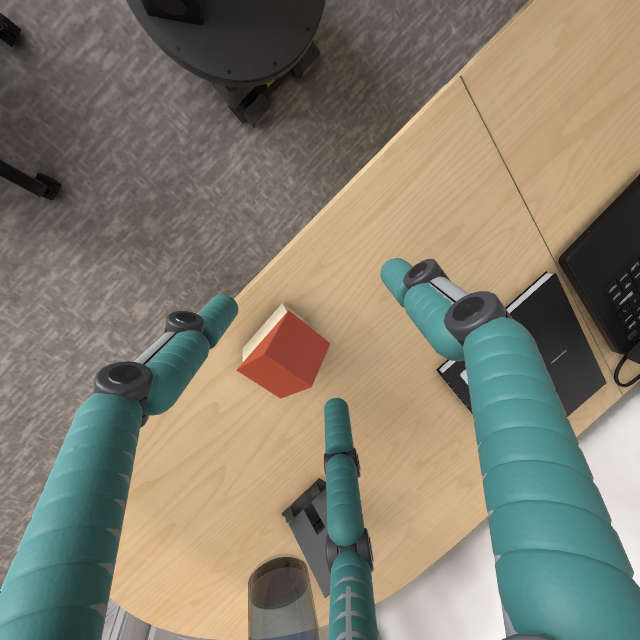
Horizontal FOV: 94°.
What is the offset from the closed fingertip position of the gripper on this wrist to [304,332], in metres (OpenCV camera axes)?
(-0.014, 0.001, 0.125)

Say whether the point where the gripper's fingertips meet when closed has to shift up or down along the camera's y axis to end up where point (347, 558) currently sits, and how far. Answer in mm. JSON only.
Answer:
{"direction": "down", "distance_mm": 81}

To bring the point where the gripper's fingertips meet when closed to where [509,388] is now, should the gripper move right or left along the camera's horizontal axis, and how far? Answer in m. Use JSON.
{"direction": "right", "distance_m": 0.037}

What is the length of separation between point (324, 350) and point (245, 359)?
0.256 ft

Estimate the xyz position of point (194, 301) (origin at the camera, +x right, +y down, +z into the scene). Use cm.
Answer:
(-43.4, -6.4, 103.5)

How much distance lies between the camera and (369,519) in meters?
0.482

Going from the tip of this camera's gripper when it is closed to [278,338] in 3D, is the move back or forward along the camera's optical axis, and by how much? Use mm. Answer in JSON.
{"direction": "forward", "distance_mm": 106}

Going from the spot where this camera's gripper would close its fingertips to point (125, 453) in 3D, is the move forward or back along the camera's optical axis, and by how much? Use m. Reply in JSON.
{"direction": "back", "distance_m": 0.094}

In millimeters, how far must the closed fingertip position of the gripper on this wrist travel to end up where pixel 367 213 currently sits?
210

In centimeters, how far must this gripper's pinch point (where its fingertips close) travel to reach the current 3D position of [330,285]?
18.3

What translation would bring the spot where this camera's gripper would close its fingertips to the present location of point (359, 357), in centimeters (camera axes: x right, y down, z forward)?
(5.1, 3.6, 21.4)

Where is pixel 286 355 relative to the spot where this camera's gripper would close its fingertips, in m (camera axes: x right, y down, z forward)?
(-0.030, 0.021, 0.107)

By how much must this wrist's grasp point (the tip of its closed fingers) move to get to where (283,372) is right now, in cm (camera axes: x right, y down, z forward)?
(-3.3, 3.7, 10.8)

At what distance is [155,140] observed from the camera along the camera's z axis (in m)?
0.868

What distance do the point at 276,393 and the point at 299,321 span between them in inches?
3.16

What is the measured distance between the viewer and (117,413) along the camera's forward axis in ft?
0.257

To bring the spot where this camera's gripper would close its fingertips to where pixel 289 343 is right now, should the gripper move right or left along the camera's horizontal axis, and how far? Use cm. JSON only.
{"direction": "left", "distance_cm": 2.7}

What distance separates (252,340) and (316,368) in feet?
0.277

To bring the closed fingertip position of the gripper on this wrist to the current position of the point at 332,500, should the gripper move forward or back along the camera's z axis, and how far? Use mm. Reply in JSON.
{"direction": "back", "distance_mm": 33}

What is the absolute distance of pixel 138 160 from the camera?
874 mm
